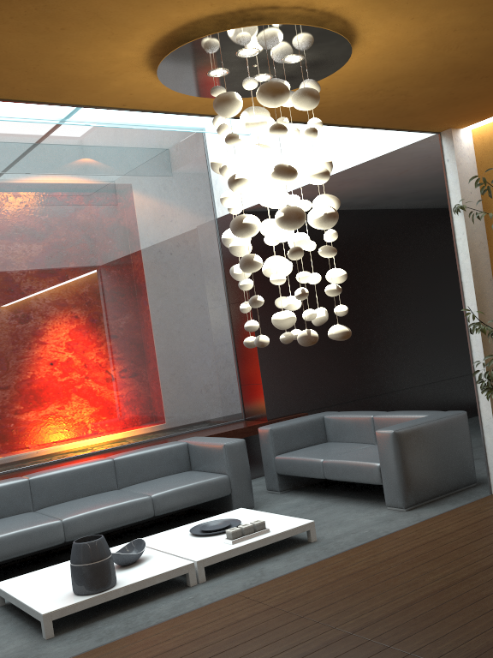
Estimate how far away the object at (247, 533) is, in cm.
541.2
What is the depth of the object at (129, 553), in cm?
516.9
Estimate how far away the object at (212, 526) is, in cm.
577.0
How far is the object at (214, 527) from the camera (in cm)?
577.0
